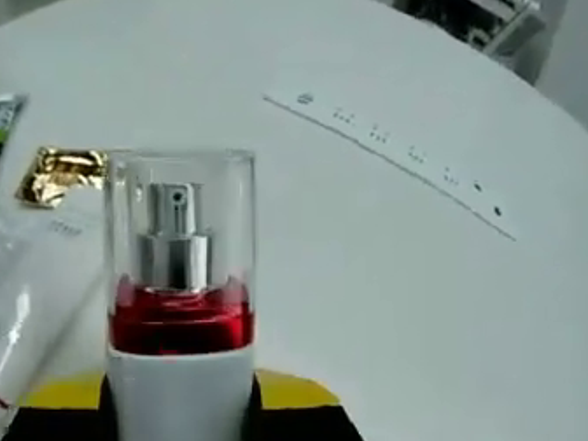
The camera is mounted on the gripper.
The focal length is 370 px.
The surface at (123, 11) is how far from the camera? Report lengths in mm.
Estimated at 462 mm.
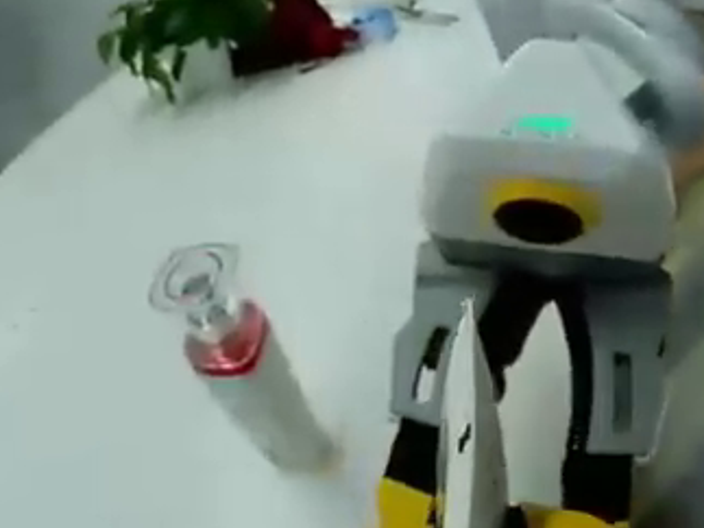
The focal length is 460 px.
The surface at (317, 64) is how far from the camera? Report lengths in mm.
Estimated at 931 mm.
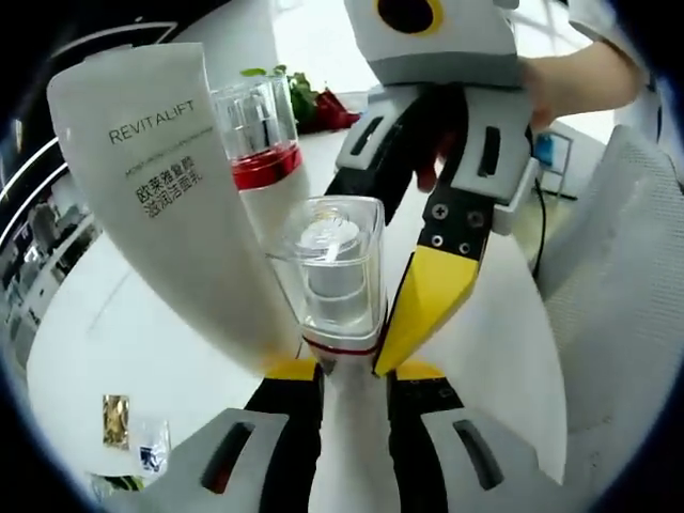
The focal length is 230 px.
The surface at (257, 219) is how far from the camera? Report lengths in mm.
Estimated at 96 mm.
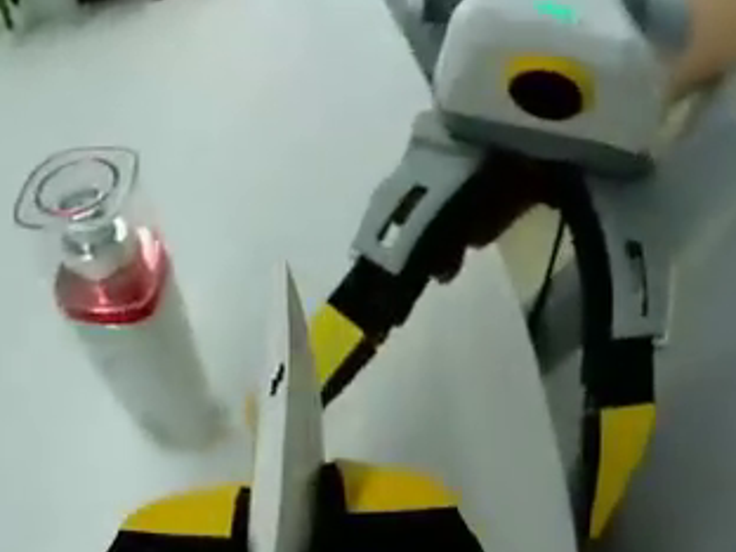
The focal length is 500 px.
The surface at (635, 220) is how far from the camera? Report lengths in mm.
Estimated at 159 mm.
